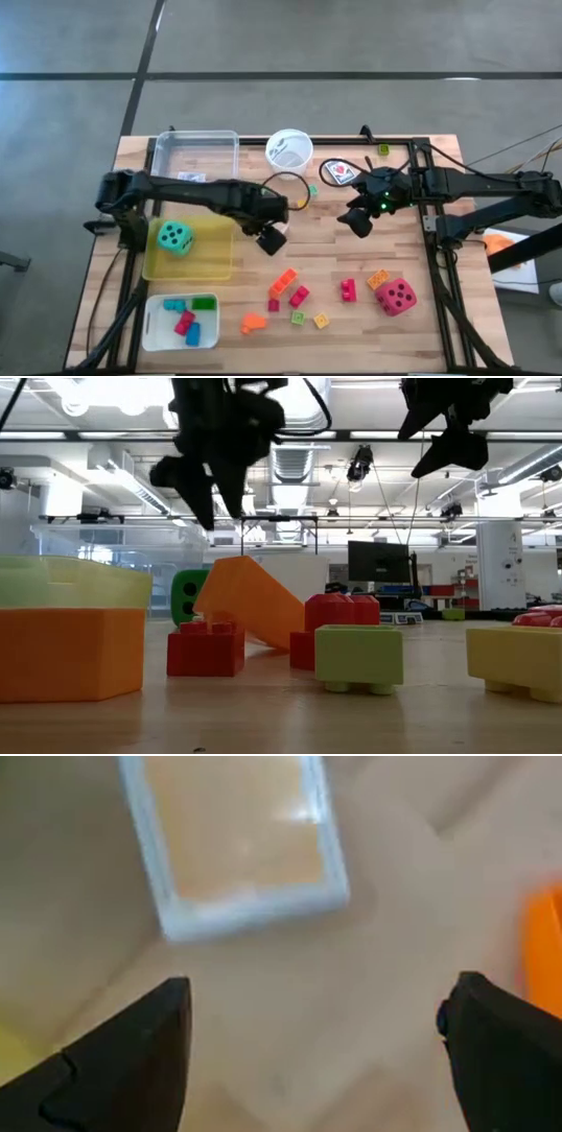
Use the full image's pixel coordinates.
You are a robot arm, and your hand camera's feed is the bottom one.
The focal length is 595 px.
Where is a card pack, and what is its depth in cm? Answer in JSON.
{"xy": [222, 780], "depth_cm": 19.5}
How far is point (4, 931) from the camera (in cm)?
21.5
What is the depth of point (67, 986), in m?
0.221
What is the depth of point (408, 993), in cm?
23.7
